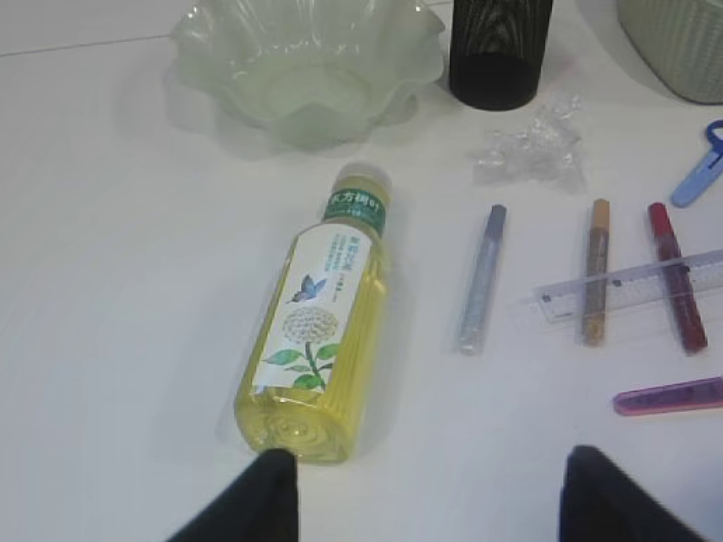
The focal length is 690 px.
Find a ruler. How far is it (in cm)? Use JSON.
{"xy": [638, 286], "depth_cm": 46.0}
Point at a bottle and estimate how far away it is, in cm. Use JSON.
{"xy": [306, 381], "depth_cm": 34.6}
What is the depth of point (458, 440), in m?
0.40
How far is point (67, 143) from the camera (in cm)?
55.6
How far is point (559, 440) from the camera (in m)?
0.40
